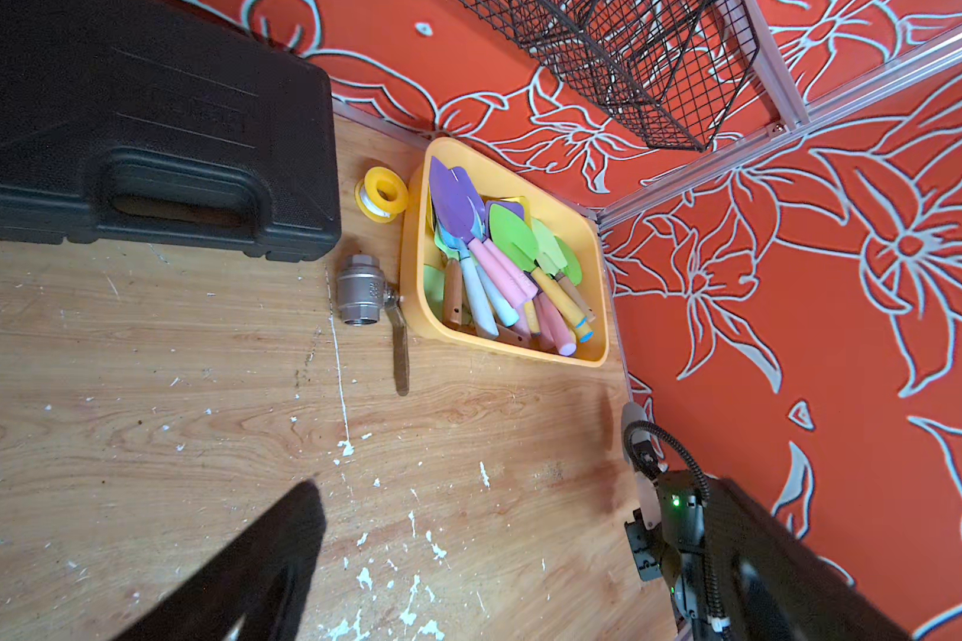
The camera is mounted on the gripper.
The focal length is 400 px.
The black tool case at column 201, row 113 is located 37.9 cm from the end effector's fingertips.
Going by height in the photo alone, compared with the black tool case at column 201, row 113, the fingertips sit lower.
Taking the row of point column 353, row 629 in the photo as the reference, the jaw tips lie above it.
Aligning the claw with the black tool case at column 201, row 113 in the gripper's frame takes 25.1 cm left and 5.2 cm up.
